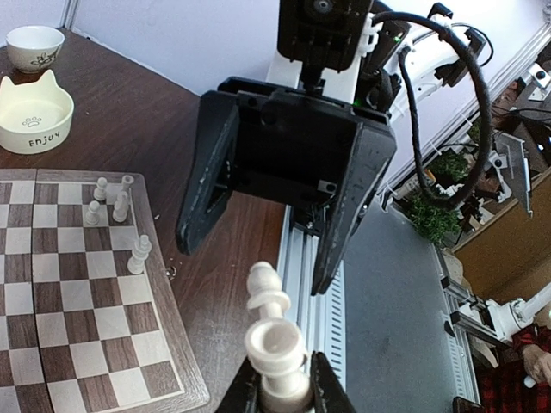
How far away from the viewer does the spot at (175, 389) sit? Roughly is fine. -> 22 centimetres.
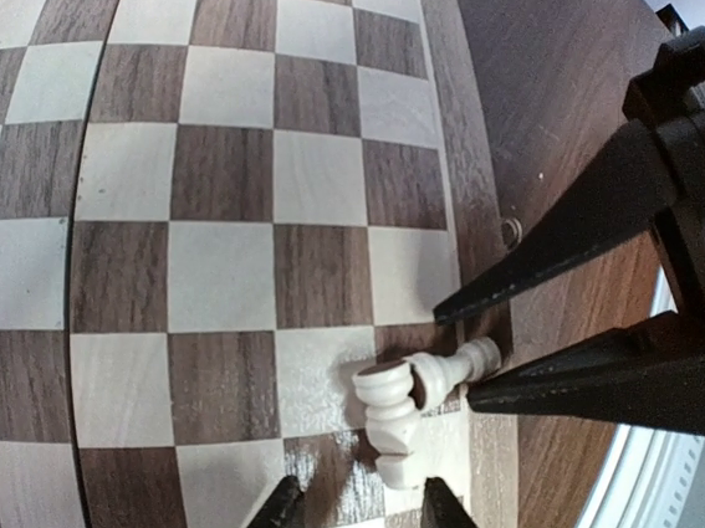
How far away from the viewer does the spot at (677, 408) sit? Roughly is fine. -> 7 centimetres.
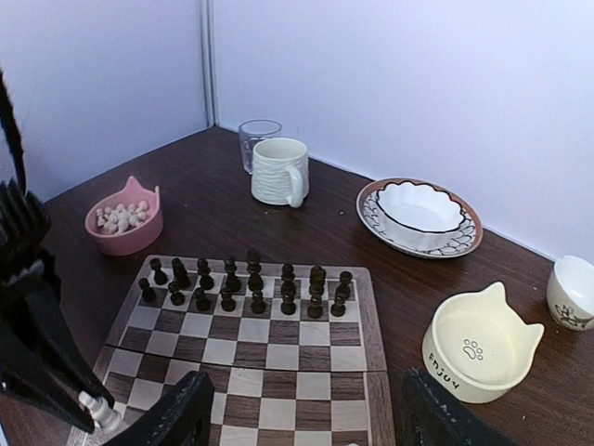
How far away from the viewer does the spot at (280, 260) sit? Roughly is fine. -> 42 centimetres.
